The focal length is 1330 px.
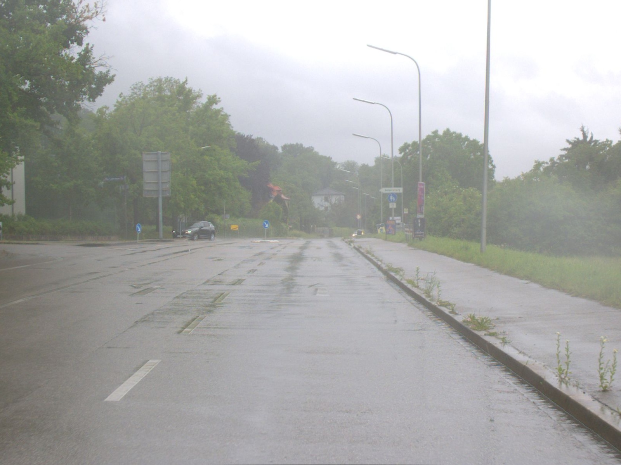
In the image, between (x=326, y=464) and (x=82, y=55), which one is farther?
(x=82, y=55)

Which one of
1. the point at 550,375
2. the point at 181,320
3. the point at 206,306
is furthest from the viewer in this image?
the point at 206,306

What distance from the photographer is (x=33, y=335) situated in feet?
53.1

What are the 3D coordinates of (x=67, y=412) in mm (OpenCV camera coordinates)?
(-1821, 1343, 9995)

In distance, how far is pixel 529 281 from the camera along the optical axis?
2551 centimetres

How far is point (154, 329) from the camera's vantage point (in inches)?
670

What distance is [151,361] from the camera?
13.6m

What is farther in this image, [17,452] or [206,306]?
[206,306]

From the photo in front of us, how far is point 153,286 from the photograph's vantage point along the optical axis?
26978 millimetres

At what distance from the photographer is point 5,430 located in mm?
9114

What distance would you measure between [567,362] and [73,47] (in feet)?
124

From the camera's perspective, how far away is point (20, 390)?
36.6 ft

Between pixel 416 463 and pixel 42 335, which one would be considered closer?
pixel 416 463

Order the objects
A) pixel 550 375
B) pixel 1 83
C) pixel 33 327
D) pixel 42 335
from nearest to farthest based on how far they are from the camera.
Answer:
1. pixel 550 375
2. pixel 42 335
3. pixel 33 327
4. pixel 1 83

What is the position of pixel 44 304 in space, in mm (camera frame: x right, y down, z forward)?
(-4281, 1156, 21480)

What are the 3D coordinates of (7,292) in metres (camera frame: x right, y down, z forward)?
(-5.51, 1.08, 24.27)

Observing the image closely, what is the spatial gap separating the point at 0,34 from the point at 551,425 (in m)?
32.7

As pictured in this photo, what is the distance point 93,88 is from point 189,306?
37.9m

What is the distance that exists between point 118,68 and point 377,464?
52.8 m

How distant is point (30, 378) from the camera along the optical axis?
12.0 meters

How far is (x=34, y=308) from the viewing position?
2038 centimetres

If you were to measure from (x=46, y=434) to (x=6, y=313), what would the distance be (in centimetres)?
1061

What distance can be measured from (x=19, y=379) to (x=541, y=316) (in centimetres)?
829
